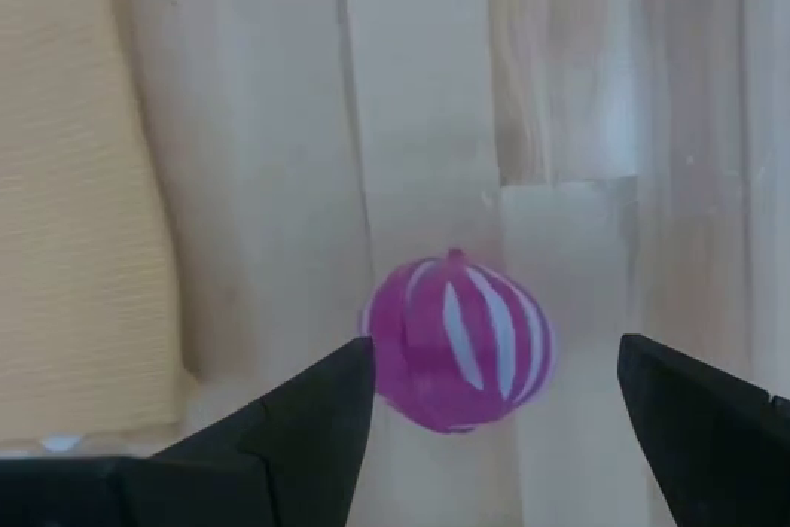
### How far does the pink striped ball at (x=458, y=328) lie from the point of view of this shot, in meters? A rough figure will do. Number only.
0.11

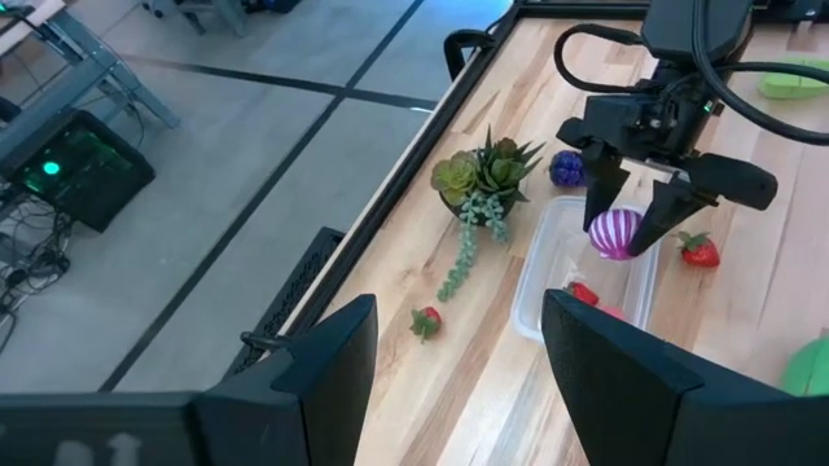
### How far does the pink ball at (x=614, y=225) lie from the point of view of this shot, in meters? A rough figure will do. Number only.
0.39

